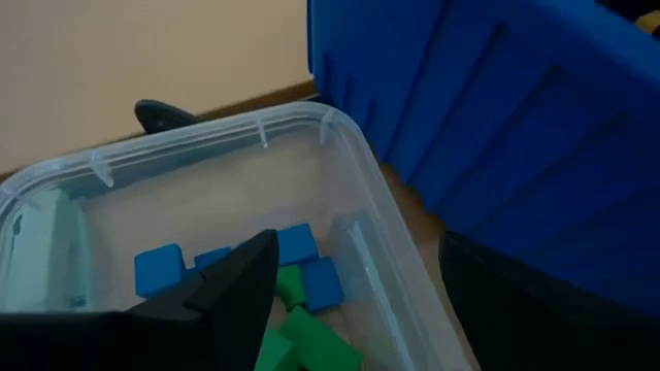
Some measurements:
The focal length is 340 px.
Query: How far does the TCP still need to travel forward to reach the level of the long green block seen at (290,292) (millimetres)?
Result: Looks like 110 mm.
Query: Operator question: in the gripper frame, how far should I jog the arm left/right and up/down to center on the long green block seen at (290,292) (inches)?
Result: It's 1.6 in left and 4.0 in down in the gripper's frame.
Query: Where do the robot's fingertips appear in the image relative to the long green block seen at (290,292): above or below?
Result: The robot's fingertips appear above the long green block seen at (290,292) in the image.
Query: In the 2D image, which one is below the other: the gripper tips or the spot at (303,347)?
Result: The spot at (303,347) appears below the gripper tips in the 2D image.
